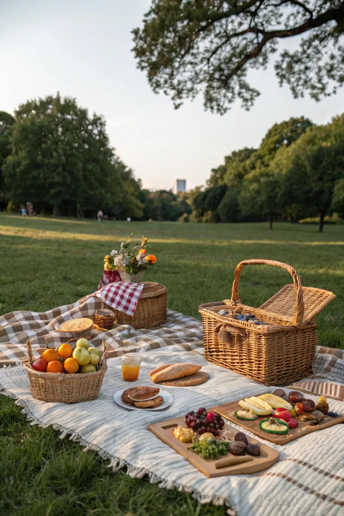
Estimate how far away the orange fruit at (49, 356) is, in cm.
300.6
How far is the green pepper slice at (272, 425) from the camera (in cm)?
241.4
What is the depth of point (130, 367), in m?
3.225
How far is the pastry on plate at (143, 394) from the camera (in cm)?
281.8
